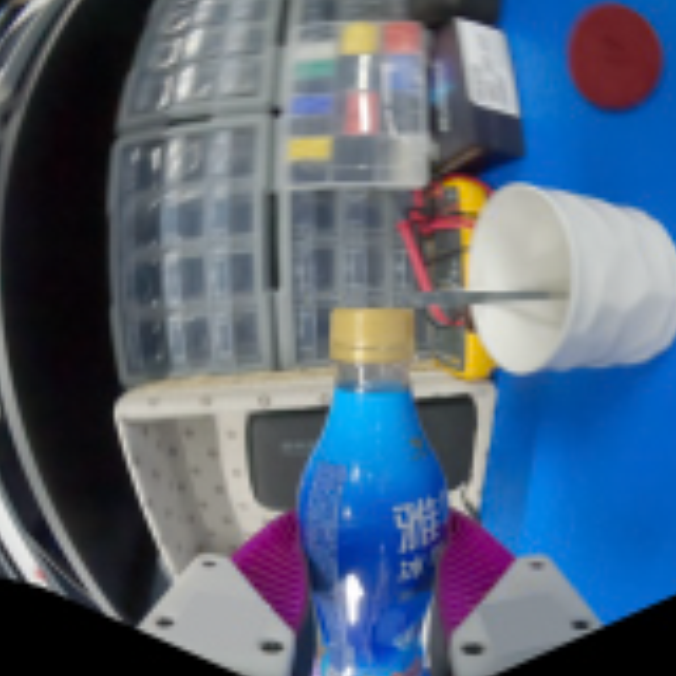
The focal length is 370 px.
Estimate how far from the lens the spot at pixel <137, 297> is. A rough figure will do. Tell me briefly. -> Somewhere near 35 centimetres.
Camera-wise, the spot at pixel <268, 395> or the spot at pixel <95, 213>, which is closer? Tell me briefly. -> Closer: the spot at pixel <268, 395>
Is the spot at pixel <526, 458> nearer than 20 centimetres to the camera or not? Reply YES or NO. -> NO.
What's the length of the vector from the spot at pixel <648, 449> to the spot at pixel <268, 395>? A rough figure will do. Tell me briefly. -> About 27 centimetres.
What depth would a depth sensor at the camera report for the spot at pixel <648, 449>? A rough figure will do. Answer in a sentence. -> The spot at pixel <648, 449> sits about 13 centimetres away.
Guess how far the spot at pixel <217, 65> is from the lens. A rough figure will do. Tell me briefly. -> 31 centimetres.
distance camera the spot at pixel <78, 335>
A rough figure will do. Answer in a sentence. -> I'd say 34 centimetres.
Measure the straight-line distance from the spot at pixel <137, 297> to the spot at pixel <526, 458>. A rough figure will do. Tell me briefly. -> Estimated: 40 centimetres.
